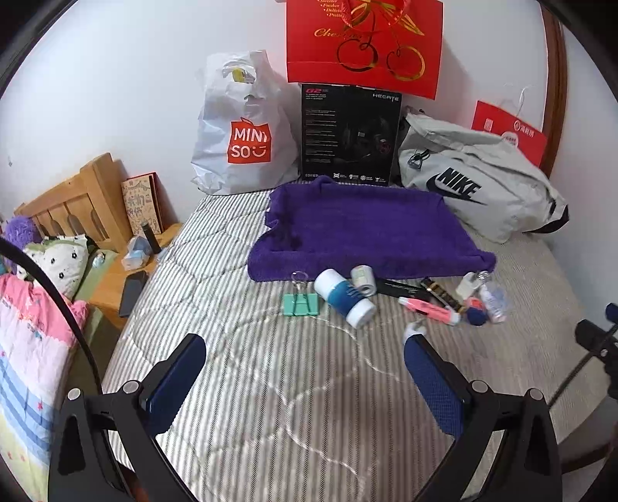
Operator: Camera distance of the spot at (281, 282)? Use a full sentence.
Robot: The distance between the lens and the spot at (281, 282) is 32.3 centimetres.
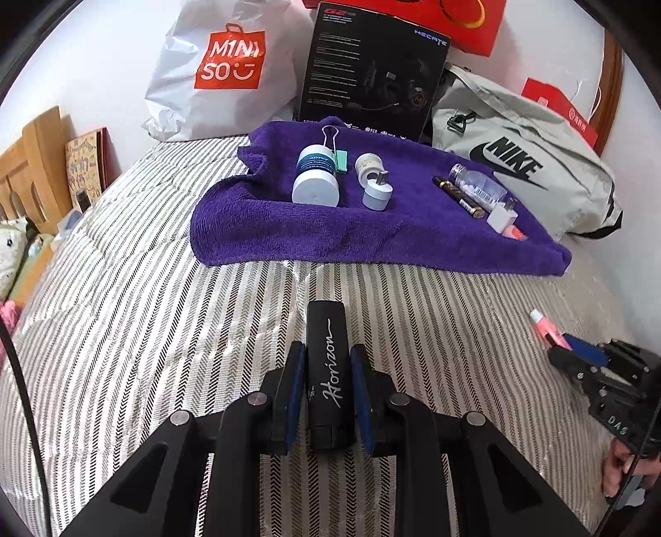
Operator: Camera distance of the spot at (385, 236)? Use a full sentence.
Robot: The distance between the lens and the spot at (385, 236) is 15.9 centimetres.
